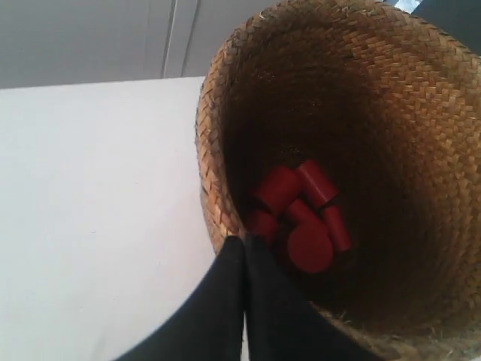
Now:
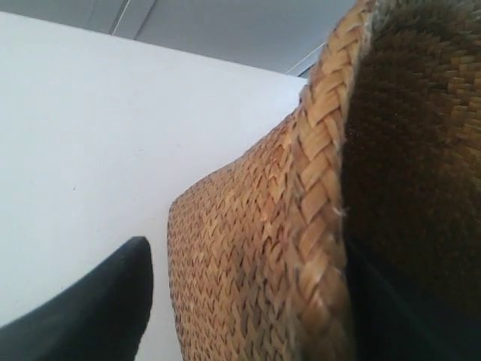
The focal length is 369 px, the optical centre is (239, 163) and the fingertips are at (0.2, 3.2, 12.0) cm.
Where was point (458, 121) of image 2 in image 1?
[375, 76]
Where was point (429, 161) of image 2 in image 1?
[374, 110]
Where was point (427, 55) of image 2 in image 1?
[323, 39]
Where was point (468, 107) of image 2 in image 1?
[376, 65]
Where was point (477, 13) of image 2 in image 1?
[336, 7]
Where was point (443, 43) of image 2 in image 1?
[329, 30]
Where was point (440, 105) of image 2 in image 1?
[358, 68]
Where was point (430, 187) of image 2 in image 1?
[382, 130]
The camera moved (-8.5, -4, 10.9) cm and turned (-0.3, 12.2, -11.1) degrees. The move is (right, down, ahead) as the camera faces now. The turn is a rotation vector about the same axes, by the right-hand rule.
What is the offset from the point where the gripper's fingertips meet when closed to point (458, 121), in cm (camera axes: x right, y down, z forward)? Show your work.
In image 1: (375, 76)
Lens distortion: small
Corrected for the turn = (375, 76) rotated by (0.3, -12.2, 11.1) degrees = (305, 98)
Parallax in x = 305 − 458 = -153 px
Pixels from centre = 305 − 239 = 66 px
Depth = (focal length × move right − pixels from centre × move ahead) / parallax = (369 × (-8.5) − 66 × 10.9) / (-153) = (-3136.5 − 719.4) / (-153) = -3855.9 / (-153) = 25.2 cm
Right of the camera ≈ 14.7 cm
Down from the camera ≈ -2.8 cm
Offset = (right, down, depth) − fingertips = (14.7, -2.8, 25.2) − (0.2, 3.2, 12.0) = (14.5, -6.0, 13.2) cm
Would closing now pinch that exact spot? no
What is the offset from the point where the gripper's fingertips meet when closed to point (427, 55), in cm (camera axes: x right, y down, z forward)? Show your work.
In image 1: (323, 39)
Lens distortion: small
Corrected for the turn = (323, 39) rotated by (0.3, -12.2, 11.1) degrees = (265, 51)
Parallax in x = 265 − 427 = -162 px
Pixels from centre = 265 − 239 = 26 px
Depth = (focal length × move right − pixels from centre × move ahead) / parallax = (369 × (-8.5) − 26 × 10.9) / (-162) = (-3136.5 − 283.4) / (-162) = -3419.9 / (-162) = 21.1 cm
Right of the camera ≈ 10.6 cm
Down from the camera ≈ -6.1 cm
Offset = (right, down, depth) − fingertips = (10.6, -6.1, 21.1) − (0.2, 3.2, 12.0) = (10.4, -9.3, 9.1) cm
Would closing now pinch that exact spot? no
